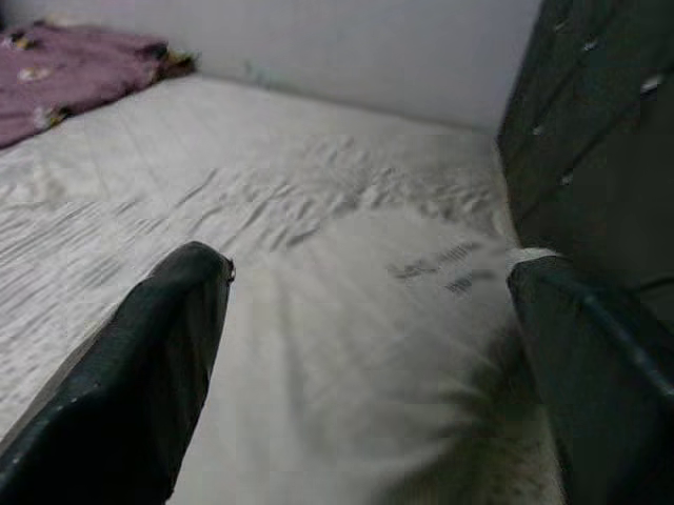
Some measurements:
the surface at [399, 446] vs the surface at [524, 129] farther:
The surface at [524, 129].
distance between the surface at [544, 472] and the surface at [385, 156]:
83.8 cm.
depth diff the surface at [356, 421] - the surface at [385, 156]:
-81.3 cm.
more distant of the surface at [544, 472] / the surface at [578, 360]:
The surface at [544, 472].
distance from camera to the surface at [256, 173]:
99.8 cm.
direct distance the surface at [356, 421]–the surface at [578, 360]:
28.9 cm.
